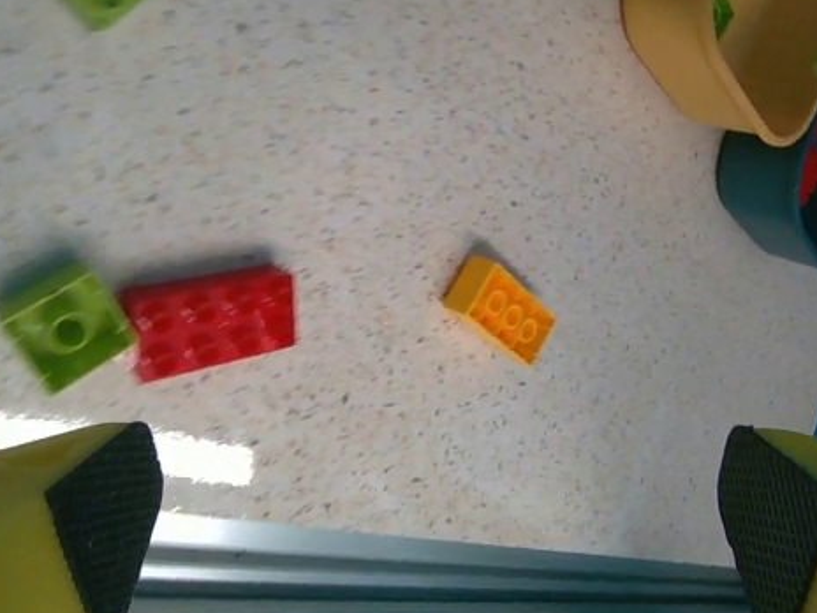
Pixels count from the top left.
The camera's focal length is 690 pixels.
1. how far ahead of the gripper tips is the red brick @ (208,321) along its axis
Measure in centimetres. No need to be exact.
about 14 cm
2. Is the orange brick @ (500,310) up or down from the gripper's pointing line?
down
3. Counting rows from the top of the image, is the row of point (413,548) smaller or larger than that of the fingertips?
larger
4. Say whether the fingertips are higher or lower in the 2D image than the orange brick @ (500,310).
lower
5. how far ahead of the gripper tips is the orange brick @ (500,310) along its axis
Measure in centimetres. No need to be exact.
about 23 cm
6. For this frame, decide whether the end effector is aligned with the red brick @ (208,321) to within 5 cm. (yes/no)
no
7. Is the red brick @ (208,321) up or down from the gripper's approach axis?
down
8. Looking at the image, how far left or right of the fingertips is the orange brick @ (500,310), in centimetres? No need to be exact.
right by 3 cm
